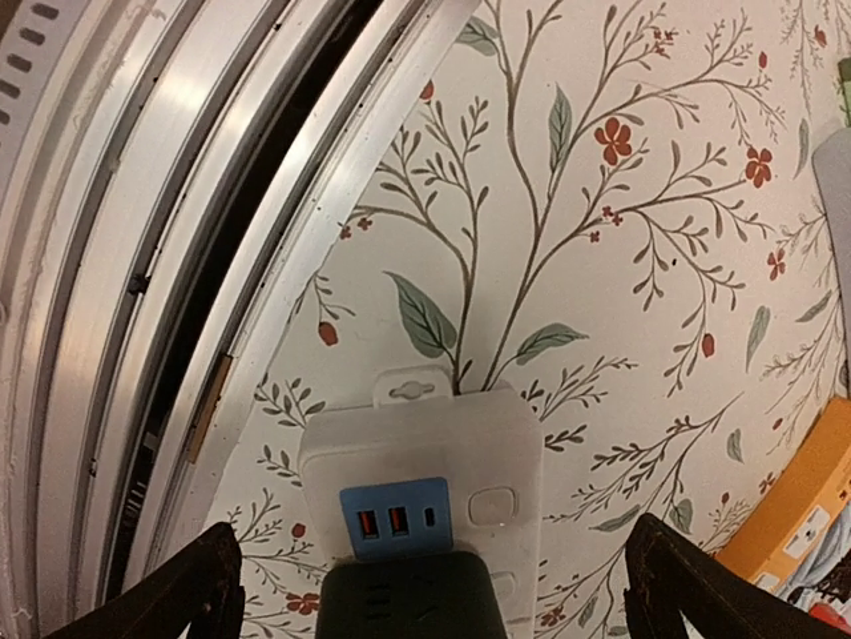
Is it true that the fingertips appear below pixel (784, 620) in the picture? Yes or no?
No
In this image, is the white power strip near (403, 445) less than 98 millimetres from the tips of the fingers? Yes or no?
Yes
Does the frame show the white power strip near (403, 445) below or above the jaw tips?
Above
